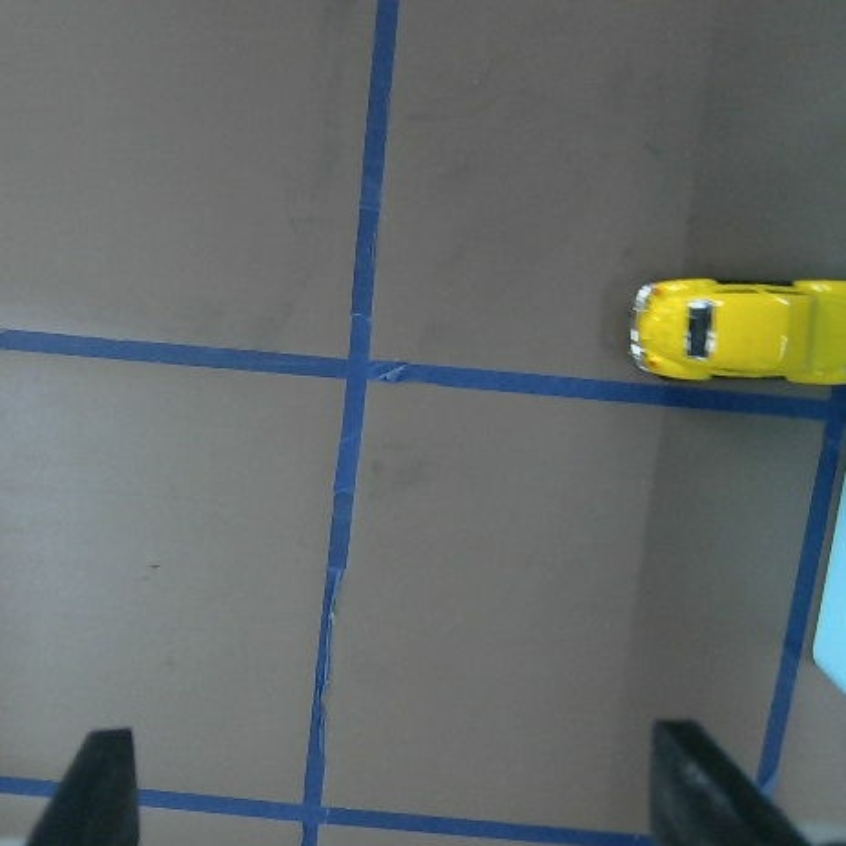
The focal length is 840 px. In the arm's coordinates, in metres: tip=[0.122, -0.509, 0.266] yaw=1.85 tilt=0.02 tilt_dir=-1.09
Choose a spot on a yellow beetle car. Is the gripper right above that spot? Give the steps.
Yellow beetle car: at (699, 329)
Where the gripper would land: (363, 500)
Gap right in the image ≈ 0.153 m
Gap up in the image ≈ 0.083 m
Image right, in the arm's axes = (cos(yaw), sin(yaw)) = (cos(1.85), sin(1.85)) = (-0.276, 0.961)
Image up, in the arm's axes = (-sin(yaw), cos(yaw)) = (-0.961, -0.276)
Move = gap right × image right + gap up × image up = 0.153 × (-0.276, 0.961) + 0.083 × (-0.961, -0.276) = (-0.122, 0.124) m
Goal = tip + move = (0.122, -0.509) + (-0.122, 0.124) = (0.000, -0.385) m
Length of the move = √((-0.122)² + 0.124²) = 0.174 m
Lined up (within 0.02 m)? 0.174 ≥ 0.02, so no
